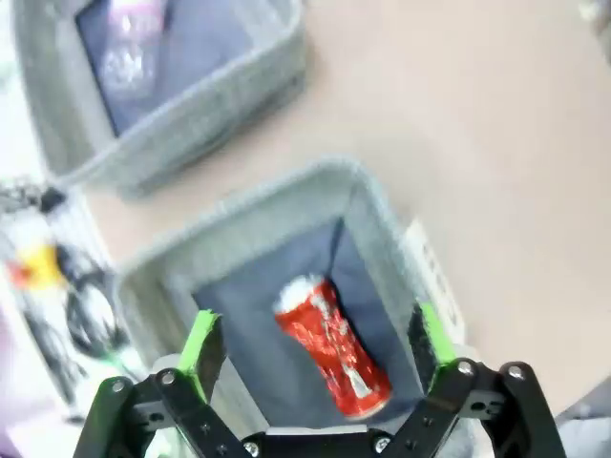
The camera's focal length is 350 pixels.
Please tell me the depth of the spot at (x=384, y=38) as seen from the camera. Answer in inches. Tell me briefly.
Somewhere near 11 in.

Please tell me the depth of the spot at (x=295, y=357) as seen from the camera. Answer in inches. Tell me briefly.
Somewhere near 12 in.

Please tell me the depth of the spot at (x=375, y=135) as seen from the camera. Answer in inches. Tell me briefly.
Somewhere near 11 in.

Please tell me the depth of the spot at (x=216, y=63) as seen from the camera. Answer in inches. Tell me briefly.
Somewhere near 11 in.

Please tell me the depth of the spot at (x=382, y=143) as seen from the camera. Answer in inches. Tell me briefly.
Somewhere near 11 in.

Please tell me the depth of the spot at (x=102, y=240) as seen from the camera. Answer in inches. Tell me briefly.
Somewhere near 13 in.

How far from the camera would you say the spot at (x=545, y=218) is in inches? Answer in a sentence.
I'd estimate 11 in.

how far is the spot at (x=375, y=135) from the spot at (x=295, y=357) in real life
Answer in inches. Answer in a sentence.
It's about 9 in.

